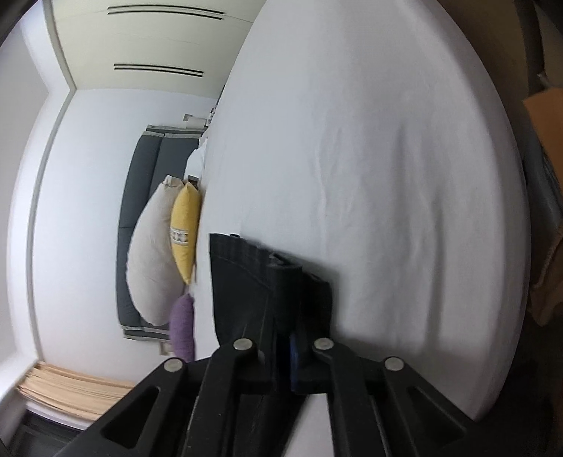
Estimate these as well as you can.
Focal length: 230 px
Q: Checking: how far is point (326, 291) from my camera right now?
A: The depth is 124 millimetres.
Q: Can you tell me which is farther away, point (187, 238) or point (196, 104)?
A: That would be point (196, 104).
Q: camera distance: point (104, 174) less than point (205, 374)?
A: no
